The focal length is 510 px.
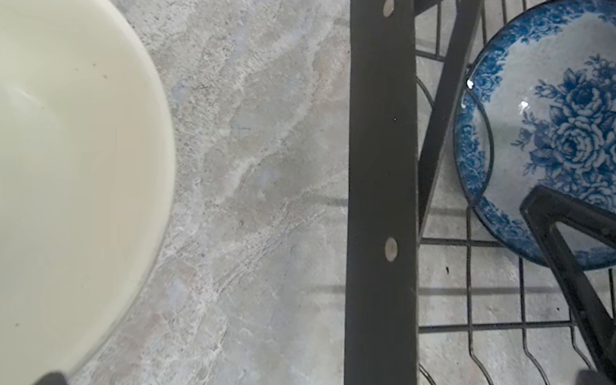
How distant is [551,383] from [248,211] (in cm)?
20.0

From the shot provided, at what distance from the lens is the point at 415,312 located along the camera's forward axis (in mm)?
188

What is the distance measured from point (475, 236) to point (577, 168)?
0.064 meters

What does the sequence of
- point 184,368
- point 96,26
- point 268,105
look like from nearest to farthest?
point 96,26
point 184,368
point 268,105

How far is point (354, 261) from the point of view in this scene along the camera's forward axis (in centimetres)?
22.4

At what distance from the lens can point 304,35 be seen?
0.836 feet

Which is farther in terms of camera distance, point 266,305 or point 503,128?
point 503,128

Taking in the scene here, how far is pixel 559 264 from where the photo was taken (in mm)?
218

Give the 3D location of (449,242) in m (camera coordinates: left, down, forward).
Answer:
(-0.077, 0.023, 0.279)

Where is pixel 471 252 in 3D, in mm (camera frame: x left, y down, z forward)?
(-90, 29, 284)

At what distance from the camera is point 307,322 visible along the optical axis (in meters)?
0.243

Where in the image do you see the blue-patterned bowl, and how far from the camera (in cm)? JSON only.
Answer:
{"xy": [584, 122], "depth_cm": 24.8}

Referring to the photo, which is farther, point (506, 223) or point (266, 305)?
point (506, 223)

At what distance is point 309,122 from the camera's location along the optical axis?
0.252 meters

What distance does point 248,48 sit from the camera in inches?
9.49

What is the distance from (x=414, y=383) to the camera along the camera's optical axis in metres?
0.187

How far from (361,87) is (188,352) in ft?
0.419

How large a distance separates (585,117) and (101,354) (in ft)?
0.785
